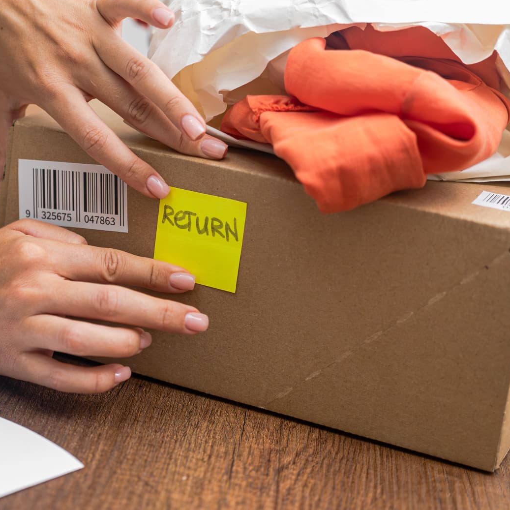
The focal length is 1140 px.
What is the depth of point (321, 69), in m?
0.723
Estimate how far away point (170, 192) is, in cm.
78.6
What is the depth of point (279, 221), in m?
0.748
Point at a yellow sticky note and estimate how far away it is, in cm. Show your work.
Position in the image: (201, 236)
Edge pixels: (169, 194), (235, 290)
Apparent span = sqrt((235 - 169)**2 + (290 - 194)**2) = 116 px
True span ~ 8.0 cm
Distance from the camera = focal length * true span / apparent span = 1140 * 8.0 / 116 = 78.6 cm
